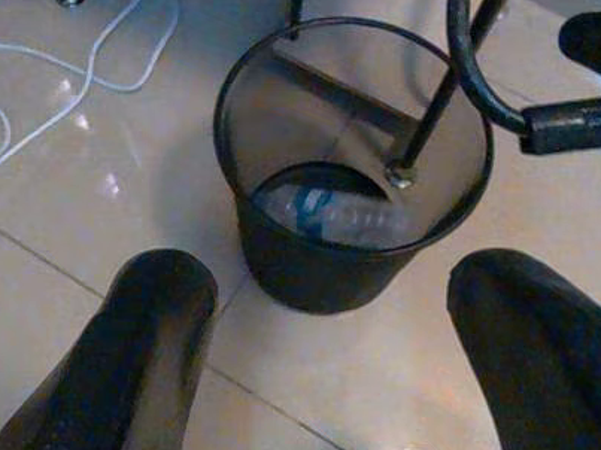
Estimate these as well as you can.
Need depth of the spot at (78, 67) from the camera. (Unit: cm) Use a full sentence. From the lens, the spot at (78, 67) is about 81.1 centimeters away.
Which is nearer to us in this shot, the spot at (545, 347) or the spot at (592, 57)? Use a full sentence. In the comparison between the spot at (545, 347) and the spot at (592, 57), the closer to the camera is the spot at (545, 347).
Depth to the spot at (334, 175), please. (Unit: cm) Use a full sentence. The distance between the camera and the spot at (334, 175) comes out to 79.2 centimeters.
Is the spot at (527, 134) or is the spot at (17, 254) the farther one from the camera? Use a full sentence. Between the spot at (527, 134) and the spot at (17, 254), the one lying at greater depth is the spot at (17, 254).
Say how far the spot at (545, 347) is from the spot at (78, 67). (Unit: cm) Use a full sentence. The spot at (545, 347) and the spot at (78, 67) are 83.8 centimeters apart.
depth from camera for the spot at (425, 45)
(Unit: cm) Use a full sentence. Seen from the camera, the spot at (425, 45) lies at a depth of 62.2 centimeters.
